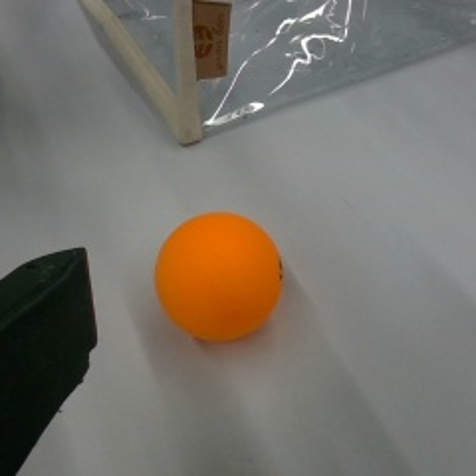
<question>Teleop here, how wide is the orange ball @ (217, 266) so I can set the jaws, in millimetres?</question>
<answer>Approximately 37 millimetres.</answer>
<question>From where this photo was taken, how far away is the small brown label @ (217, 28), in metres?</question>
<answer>Approximately 0.182 metres.</answer>
